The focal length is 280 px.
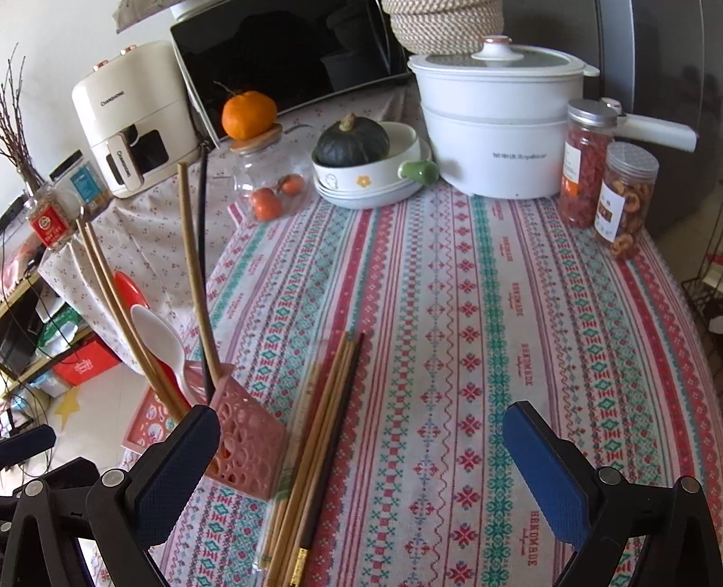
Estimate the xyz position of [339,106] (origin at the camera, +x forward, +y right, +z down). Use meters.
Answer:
(0.577, -0.047, -0.388)

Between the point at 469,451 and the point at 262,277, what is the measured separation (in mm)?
314

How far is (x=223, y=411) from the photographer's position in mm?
195

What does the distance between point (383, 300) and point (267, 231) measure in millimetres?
238

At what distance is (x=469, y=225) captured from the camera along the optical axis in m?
0.387

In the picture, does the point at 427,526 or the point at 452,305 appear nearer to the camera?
the point at 427,526

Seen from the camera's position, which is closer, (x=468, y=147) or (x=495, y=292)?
(x=495, y=292)

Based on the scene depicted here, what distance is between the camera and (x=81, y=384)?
0.820 metres

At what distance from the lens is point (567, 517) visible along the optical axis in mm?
60

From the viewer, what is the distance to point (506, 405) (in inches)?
9.44

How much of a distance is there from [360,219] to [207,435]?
38.4 cm

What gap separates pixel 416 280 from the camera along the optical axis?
0.349 meters

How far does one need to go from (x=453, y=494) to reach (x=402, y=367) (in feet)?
0.390

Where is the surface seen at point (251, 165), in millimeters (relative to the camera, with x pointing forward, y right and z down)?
(445, -164, -205)

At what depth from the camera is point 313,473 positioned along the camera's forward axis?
0.777ft

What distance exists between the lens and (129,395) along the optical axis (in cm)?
75.4

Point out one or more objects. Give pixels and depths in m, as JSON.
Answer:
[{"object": "dark squash", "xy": [357, 144], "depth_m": 0.401}, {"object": "white cooker", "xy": [497, 126], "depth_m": 0.313}, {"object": "basket", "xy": [244, 442], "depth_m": 0.214}]

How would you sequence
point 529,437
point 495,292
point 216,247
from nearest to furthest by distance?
1. point 529,437
2. point 495,292
3. point 216,247
